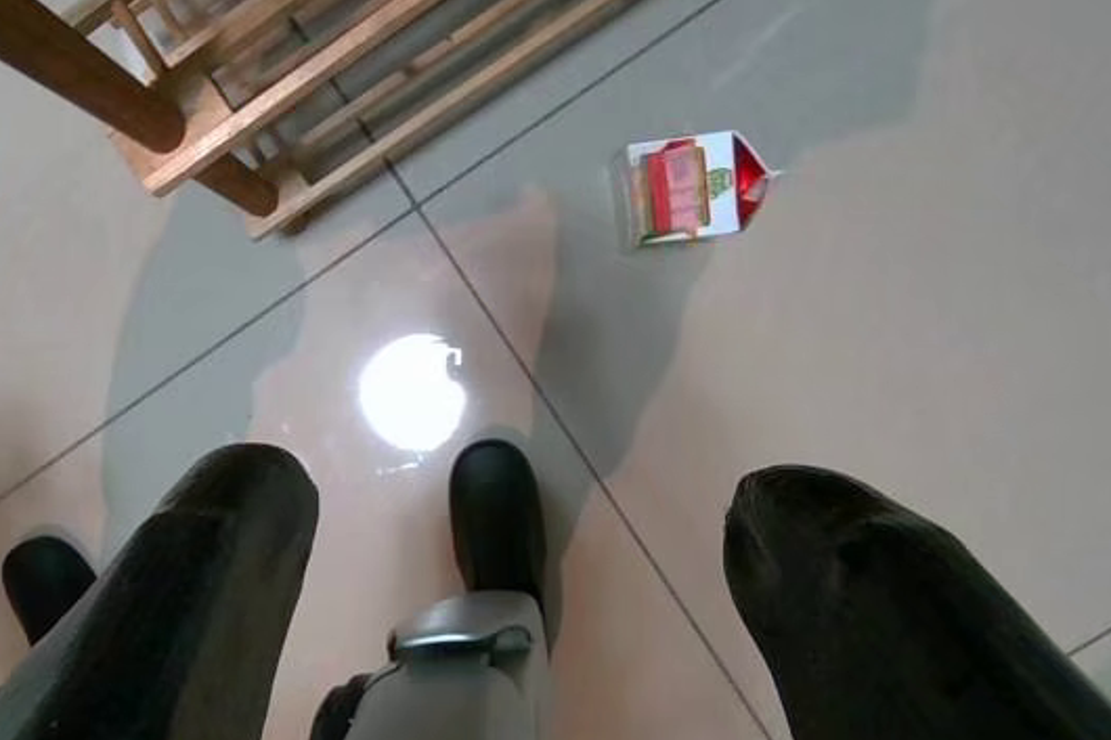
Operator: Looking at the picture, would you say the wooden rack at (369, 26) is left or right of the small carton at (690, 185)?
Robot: left
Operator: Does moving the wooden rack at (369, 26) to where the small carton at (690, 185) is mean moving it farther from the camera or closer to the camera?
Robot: farther
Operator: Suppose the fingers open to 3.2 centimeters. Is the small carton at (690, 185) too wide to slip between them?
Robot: Yes.
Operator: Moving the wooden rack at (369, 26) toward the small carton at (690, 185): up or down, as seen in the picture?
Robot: down
